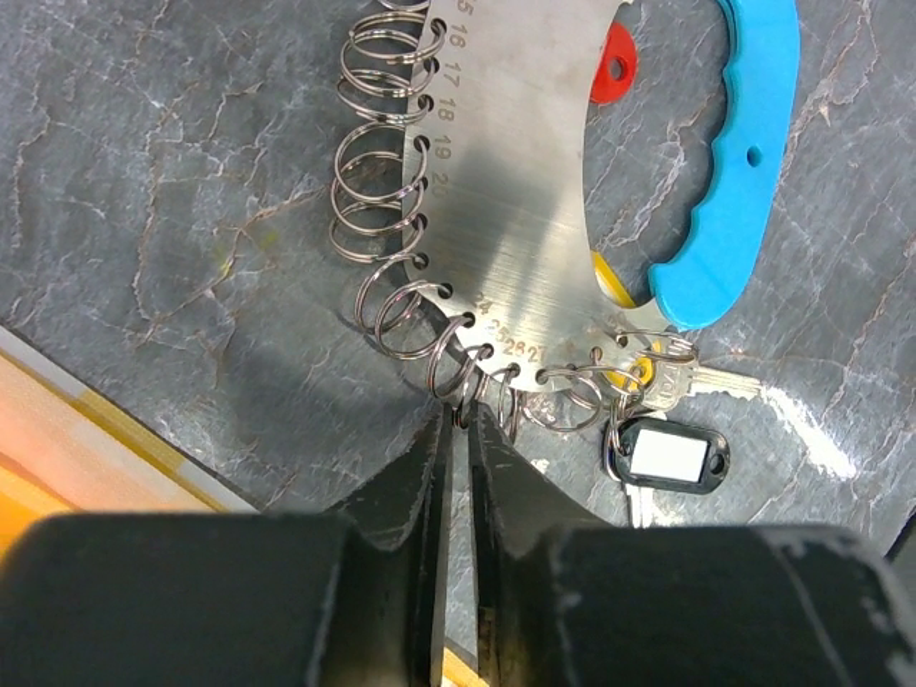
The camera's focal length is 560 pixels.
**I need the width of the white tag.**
0.5 inches.

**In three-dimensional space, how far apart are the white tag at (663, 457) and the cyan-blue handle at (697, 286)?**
2.1 inches.

